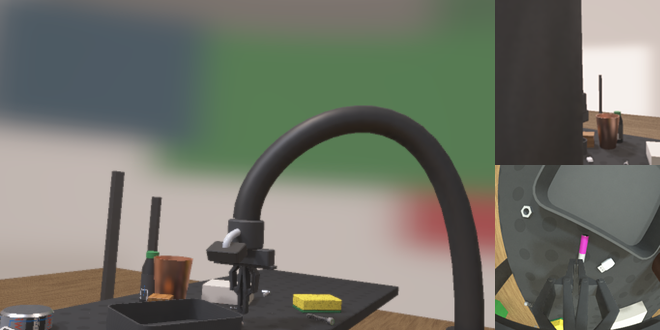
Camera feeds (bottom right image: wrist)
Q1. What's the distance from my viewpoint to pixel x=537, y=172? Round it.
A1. approximately 11 centimeters

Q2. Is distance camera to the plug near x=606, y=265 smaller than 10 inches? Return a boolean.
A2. true

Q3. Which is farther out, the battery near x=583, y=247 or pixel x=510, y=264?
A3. pixel x=510, y=264

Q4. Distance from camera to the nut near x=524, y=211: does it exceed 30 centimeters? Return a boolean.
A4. false

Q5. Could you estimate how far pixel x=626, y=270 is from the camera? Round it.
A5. approximately 17 centimeters

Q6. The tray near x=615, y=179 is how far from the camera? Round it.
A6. approximately 11 centimeters

